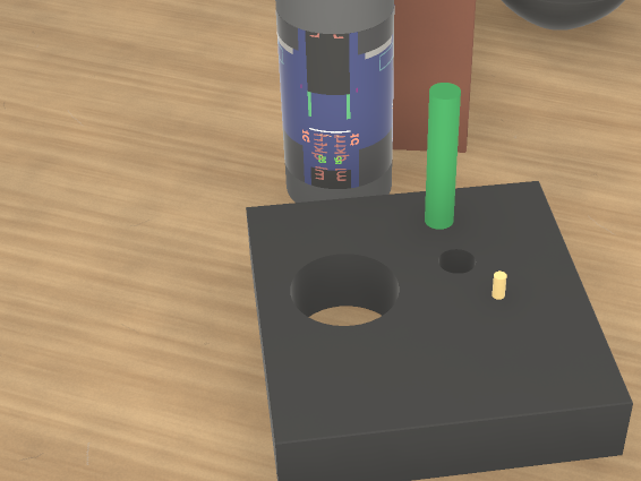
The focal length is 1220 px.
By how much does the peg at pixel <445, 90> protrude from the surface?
roughly 6 cm
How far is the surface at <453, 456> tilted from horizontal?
roughly 90 deg
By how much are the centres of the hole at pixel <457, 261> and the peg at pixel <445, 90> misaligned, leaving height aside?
roughly 3 cm
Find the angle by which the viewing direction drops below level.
roughly 39 deg
